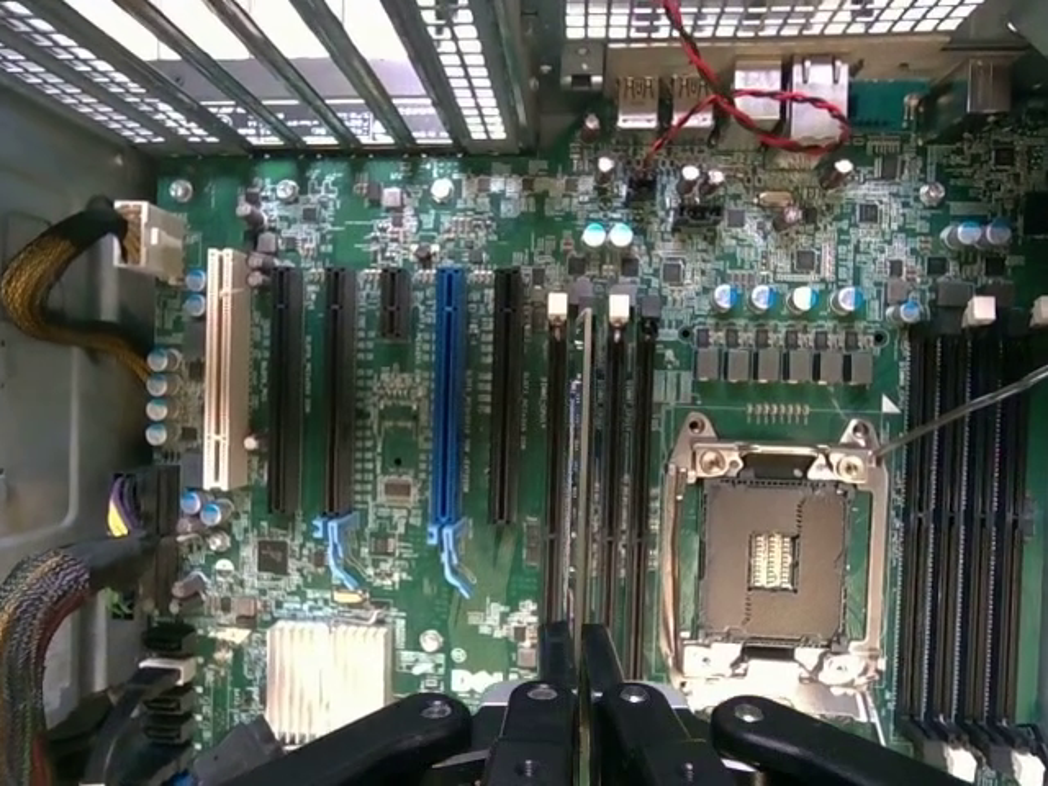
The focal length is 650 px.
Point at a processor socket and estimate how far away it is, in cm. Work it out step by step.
Pixel: (770, 557)
Edge pixels: (660, 561), (886, 570)
Span in pixels = √((886 − 660)² + (570 − 561)²) = 226 px
Actual span ≈ 7.9 cm
Depth = focal length × actual span / span in pixels = 650 × 7.9 / 226 = 22.7 cm
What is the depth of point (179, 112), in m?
0.206
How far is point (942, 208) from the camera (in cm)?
22.2
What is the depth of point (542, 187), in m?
0.233
